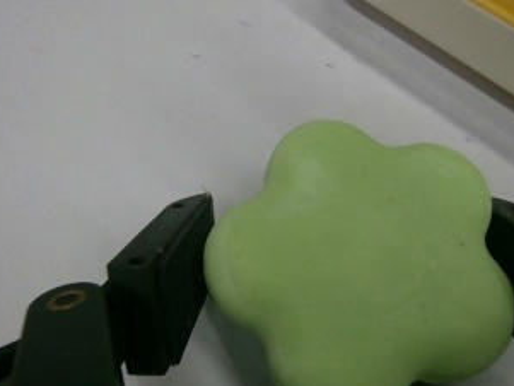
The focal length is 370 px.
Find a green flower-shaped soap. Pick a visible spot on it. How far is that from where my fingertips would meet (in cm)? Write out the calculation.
Where the fingertips would meet: at (337, 226), depth: about 11.2 cm
Green flower-shaped soap: at (352, 270), depth: about 6.7 cm
Ahead = object depth - fingertip depth = 6.7 - 11.2 = -4.5 cm
Right of the fingertips: about -0.1 cm
Down from the fingertips: about 0.5 cm
Total distance = sqrt(ahead^2 + right^2 + down^2) = sqrt((-4.5)^2 + (-0.1)^2 + 0.5^2) = 4.5 cm
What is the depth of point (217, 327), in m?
0.099
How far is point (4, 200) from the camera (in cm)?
11.1
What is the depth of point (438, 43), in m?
0.122
